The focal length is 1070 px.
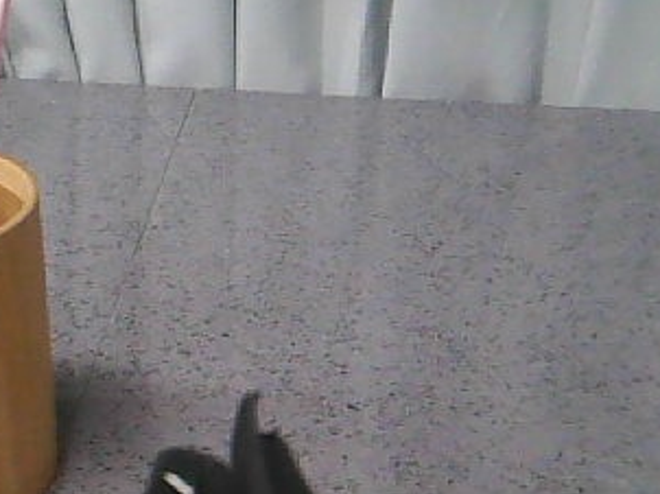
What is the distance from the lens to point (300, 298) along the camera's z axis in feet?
1.853

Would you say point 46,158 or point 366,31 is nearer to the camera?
point 46,158

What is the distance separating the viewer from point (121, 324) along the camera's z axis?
1.754 ft

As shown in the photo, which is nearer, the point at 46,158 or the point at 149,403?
the point at 149,403

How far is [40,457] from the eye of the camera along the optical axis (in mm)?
418

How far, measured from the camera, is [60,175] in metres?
0.667

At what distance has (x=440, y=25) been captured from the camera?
0.775m

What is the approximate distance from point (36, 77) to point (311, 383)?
41.4 centimetres

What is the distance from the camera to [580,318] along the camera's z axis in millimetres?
566

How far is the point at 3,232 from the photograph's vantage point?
1.167ft

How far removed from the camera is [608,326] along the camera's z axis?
1.842 ft

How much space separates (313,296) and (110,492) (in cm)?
17.5

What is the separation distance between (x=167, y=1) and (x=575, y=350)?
400 mm

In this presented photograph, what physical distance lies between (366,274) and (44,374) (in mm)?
228

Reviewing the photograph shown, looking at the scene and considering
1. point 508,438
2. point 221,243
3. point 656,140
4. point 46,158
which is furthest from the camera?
point 656,140

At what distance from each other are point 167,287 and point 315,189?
143 millimetres

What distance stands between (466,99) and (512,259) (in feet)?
0.734

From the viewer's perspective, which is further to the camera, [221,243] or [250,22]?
[250,22]

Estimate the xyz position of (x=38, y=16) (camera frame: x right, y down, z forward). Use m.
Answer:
(-0.214, -0.170, 0.774)

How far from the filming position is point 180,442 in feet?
1.512

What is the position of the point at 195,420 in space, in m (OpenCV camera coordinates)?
(-0.059, 0.077, 0.475)

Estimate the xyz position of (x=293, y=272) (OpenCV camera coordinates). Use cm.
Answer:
(-2.0, 1.4, 58.8)

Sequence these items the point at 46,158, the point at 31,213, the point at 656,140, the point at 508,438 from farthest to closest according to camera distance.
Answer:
the point at 656,140 → the point at 46,158 → the point at 508,438 → the point at 31,213
